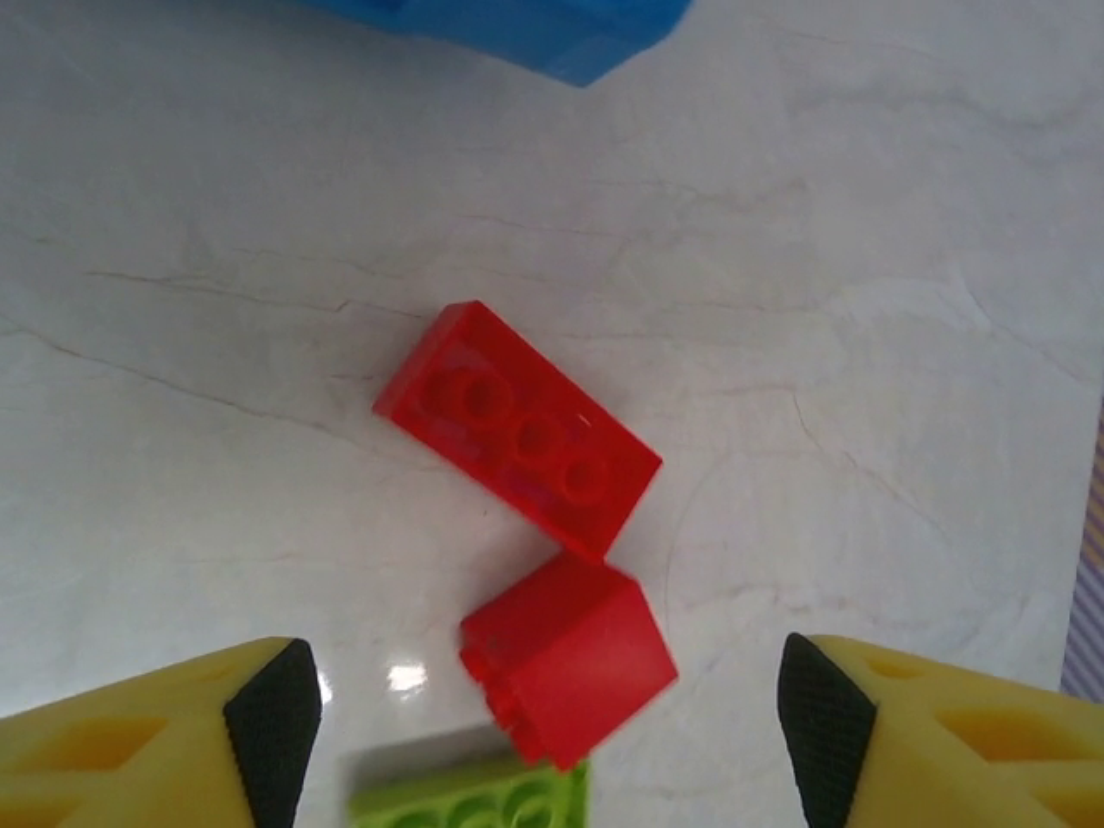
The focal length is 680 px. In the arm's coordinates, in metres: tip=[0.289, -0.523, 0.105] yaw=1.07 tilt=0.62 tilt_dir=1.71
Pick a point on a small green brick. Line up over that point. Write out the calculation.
Small green brick: pixel (504, 792)
Where the gripper would land: (378, 533)
Gap right in the image ≈ 0.029 m
Gap up in the image ≈ -0.072 m
Image right, in the arm's axes = (cos(yaw), sin(yaw)) = (cos(1.07), sin(1.07)) = (0.480, 0.877)
Image up, in the arm's axes = (-sin(yaw), cos(yaw)) = (-0.877, 0.480)
Move = gap right · image right + gap up · image up = 0.029 · (0.480, 0.877) + (-0.072) · (-0.877, 0.480) = (0.077, -0.009) m
New position = tip + move = (0.289, -0.523) + (0.077, -0.009) = (0.366, -0.532) m
Distance to move = √(0.077² + (-0.009)²) = 0.078 m
Lined up before moving (within 0.02 m)? 0.078 ≥ 0.02, so no
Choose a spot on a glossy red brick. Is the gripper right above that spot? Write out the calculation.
Glossy red brick: pixel (476, 395)
Where the gripper would land: (378, 533)
Gap right in the image ≈ 0.018 m
Gap up in the image ≈ 0.034 m
Image right, in the arm's axes = (cos(yaw), sin(yaw)) = (cos(1.07), sin(1.07)) = (0.480, 0.877)
Image up, in the arm's axes = (-sin(yaw), cos(yaw)) = (-0.877, 0.480)
Move = gap right · image right + gap up · image up = 0.018 · (0.480, 0.877) + 0.034 · (-0.877, 0.480) = (-0.021, 0.032) m
New position = tip + move = (0.289, -0.523) + (-0.021, 0.032) = (0.268, -0.491) m
Distance to move = √((-0.021)² + 0.032²) = 0.038 m
Lined up (within 0.02 m)? 0.038 ≥ 0.02, so no
